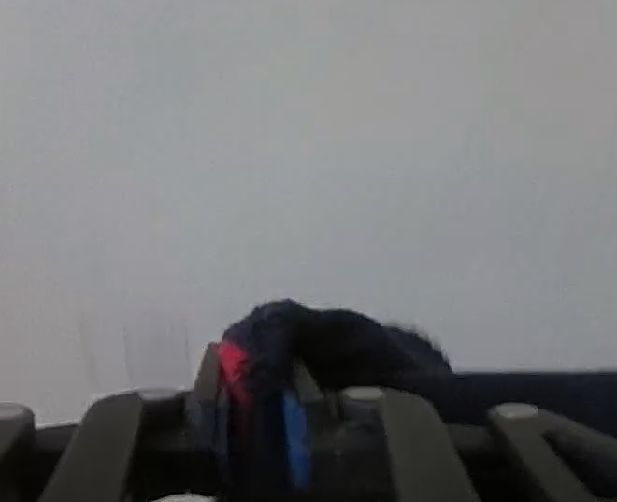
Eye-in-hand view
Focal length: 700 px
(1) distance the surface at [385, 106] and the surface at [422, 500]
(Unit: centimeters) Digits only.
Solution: 29.7
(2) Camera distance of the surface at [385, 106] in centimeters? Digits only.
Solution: 35.2
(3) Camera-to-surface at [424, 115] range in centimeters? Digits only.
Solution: 35.4
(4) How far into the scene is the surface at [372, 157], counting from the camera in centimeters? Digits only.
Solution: 35.8
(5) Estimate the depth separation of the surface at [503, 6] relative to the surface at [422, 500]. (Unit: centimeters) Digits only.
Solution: 26.8
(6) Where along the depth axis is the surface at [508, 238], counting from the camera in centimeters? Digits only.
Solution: 37.5
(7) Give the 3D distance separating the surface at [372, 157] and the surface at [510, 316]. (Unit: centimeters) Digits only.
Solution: 12.3
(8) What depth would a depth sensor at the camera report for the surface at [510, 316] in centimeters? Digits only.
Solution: 38.8
